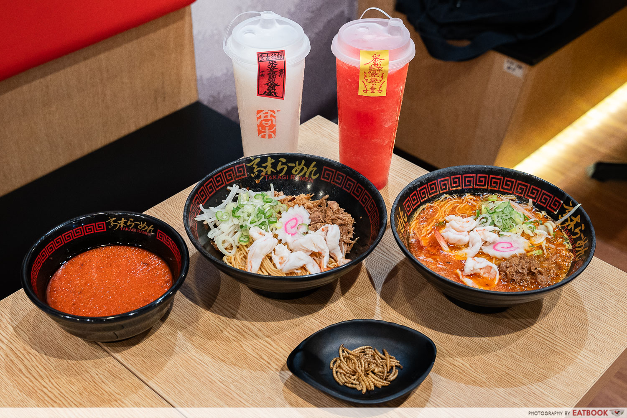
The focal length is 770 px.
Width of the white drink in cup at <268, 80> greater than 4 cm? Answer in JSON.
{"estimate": true}
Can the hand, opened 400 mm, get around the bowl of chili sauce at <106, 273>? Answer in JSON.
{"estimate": true}
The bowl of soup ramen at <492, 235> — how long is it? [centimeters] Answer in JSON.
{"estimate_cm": 21.1}
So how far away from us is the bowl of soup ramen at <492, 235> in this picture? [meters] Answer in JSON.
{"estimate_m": 0.786}
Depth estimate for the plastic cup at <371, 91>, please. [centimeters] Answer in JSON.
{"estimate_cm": 85.6}
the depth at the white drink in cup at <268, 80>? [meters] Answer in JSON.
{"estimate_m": 0.891}
